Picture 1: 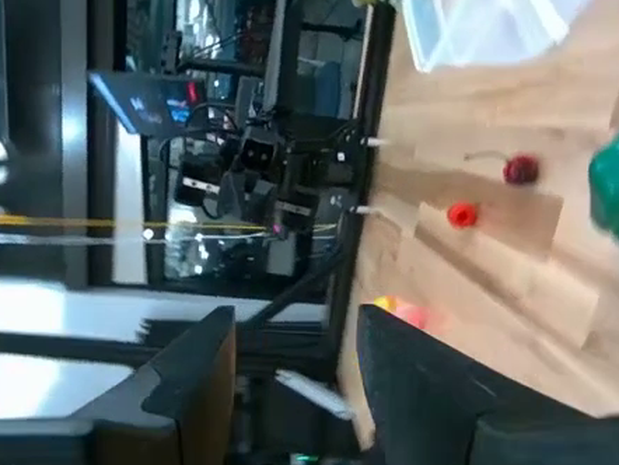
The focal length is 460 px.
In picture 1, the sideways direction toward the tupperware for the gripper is right.
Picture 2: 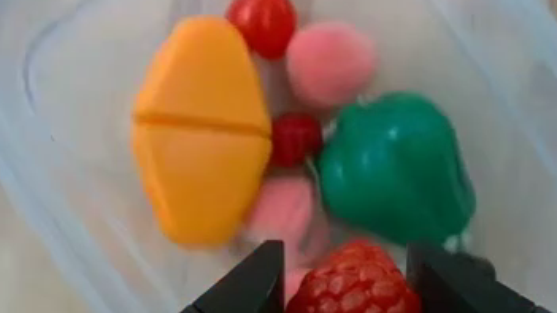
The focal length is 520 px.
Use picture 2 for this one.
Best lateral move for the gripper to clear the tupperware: right.
